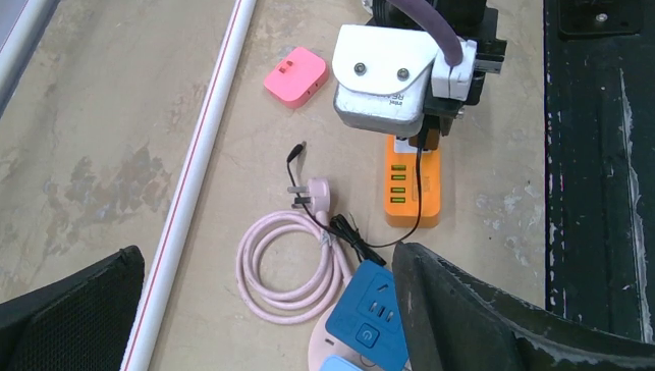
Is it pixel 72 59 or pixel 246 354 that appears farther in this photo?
pixel 72 59

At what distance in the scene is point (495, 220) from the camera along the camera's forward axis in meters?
0.400

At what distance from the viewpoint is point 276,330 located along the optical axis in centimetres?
40.0

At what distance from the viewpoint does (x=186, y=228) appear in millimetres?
446

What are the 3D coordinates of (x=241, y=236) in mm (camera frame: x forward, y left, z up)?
(444, 88, -52)

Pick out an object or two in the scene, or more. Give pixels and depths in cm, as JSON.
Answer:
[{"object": "blue socket adapter", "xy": [368, 311], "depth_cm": 30.4}]

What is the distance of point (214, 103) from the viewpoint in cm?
49.1

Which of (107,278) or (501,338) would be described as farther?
(107,278)

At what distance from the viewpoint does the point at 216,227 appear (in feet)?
1.488

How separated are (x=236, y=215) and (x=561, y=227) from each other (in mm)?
302

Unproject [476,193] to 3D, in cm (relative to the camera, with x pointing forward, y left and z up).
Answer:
(41.4, -13.6, -0.7)

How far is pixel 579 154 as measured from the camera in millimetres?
405

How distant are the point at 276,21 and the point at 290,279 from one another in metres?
0.328

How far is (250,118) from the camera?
500 mm

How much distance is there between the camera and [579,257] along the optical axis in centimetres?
37.2

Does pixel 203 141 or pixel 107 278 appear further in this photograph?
pixel 203 141

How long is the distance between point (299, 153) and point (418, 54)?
28.1 cm

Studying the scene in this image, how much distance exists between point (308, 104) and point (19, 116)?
16.83 inches
